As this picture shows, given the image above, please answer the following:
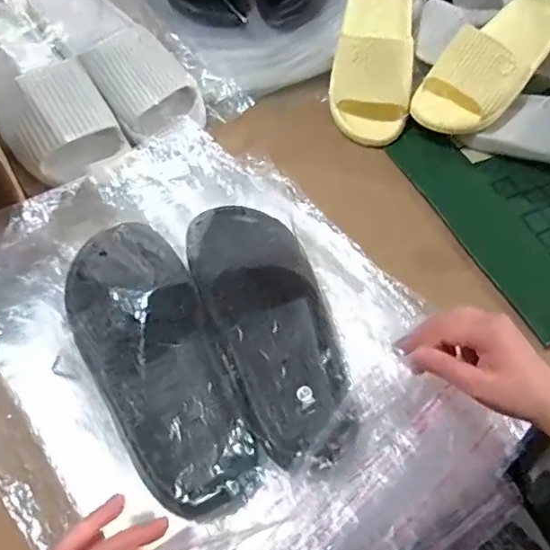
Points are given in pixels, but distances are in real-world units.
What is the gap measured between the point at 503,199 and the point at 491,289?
128 mm

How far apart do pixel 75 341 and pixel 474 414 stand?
1.230 feet

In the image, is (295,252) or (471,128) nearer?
(295,252)

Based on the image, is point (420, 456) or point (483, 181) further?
point (483, 181)

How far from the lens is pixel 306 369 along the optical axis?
17.84 inches

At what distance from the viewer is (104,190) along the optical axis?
59.3 cm

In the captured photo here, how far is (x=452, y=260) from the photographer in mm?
575

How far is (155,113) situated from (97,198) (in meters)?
0.141

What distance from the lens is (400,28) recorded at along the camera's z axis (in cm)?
67.4

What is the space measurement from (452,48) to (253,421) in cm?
51.3

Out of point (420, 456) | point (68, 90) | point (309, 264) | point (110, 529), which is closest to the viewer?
point (110, 529)

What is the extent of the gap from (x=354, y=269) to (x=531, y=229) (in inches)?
9.01

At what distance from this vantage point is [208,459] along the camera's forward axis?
40.8 cm

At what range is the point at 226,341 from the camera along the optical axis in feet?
1.484

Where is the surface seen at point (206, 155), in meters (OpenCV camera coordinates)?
(-0.079, -0.139, 0.613)

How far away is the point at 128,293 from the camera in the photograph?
438 millimetres

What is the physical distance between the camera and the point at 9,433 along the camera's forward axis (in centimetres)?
45.4

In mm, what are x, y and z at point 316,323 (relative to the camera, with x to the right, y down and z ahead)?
(39, 44, 472)

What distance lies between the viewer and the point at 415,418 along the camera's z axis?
1.512 feet

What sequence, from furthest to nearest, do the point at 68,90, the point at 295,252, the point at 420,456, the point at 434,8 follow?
the point at 434,8 > the point at 68,90 > the point at 295,252 > the point at 420,456

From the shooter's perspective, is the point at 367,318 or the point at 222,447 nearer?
the point at 222,447

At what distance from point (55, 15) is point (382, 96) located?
433 mm

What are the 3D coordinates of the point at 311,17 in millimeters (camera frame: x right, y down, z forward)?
(55, -377, 756)
